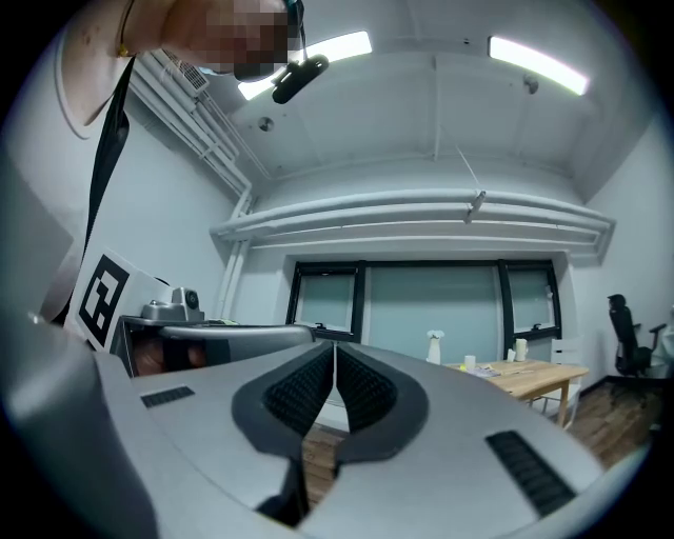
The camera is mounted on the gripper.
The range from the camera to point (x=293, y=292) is 2017 millimetres.
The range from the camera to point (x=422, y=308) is 1571 millimetres.
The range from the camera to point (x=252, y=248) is 2188 millimetres.
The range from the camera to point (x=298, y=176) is 2237 millimetres.
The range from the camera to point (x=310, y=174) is 2190 millimetres.
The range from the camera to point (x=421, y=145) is 1659 millimetres.
